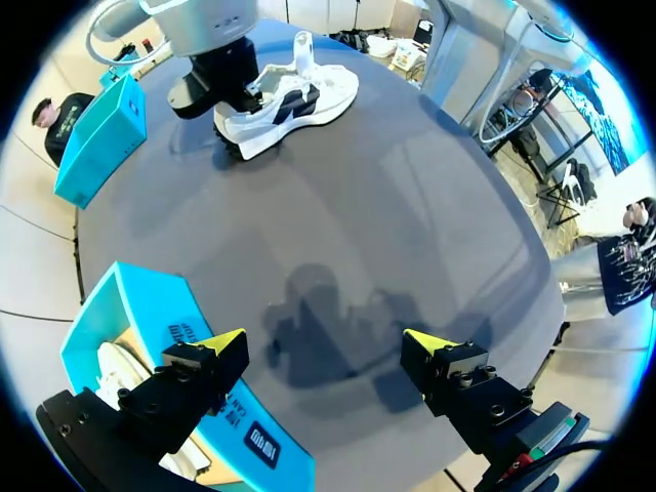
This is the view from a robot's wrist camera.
<question>In this picture, how far from the camera is the spot at 152,161 in millimeters? Digits only.</question>
<answer>336</answer>
<question>Straight-line distance, the spot at 255,240 to the spot at 152,161 in millimeters? Digits only.</question>
<answer>342</answer>
<question>Range to the spot at 393,360 in millimeters? Digits only.</question>
<answer>270</answer>
<question>Can you estimate how far the spot at 384,270 is from the spot at 286,228 in millimeters? Digits only.</question>
<answer>153</answer>
<question>What's the camera's distance to the spot at 286,228 in millimeters? Digits only.</question>
<answer>308</answer>
<question>Not the pixel distance, the real one: how far is the spot at 366,73 from the spot at 393,360 in millimeters? Digits only.</question>
<answer>619</answer>
<question>Distance from camera: which is greater, the spot at 384,270 or the spot at 366,73?</question>
<answer>spot at 366,73</answer>
